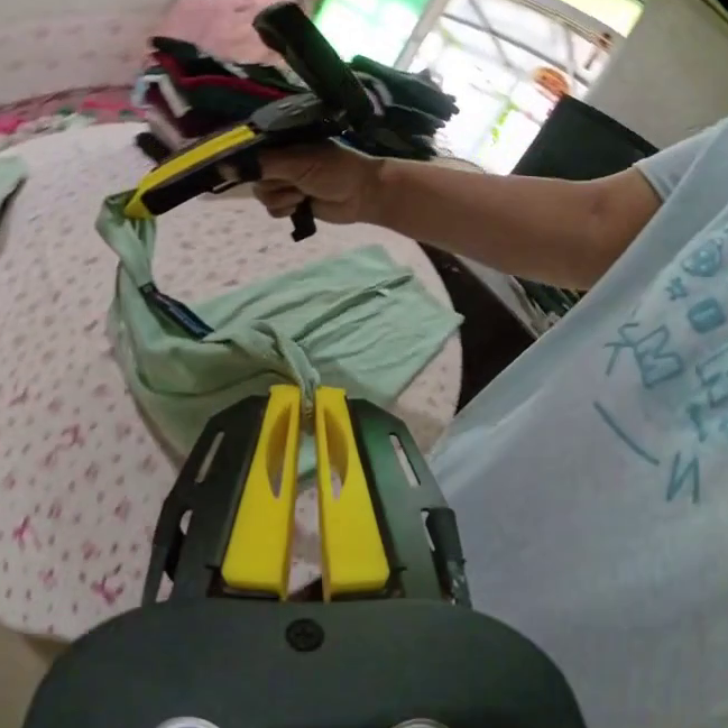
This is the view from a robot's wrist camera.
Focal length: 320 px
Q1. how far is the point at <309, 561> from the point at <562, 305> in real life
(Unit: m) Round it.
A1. 0.87 metres

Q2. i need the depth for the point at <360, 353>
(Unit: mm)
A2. 416 millimetres

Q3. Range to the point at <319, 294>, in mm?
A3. 439 millimetres

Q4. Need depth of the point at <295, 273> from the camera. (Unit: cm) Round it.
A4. 45 centimetres

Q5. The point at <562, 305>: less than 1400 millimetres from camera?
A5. yes

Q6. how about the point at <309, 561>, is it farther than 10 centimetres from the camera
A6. yes

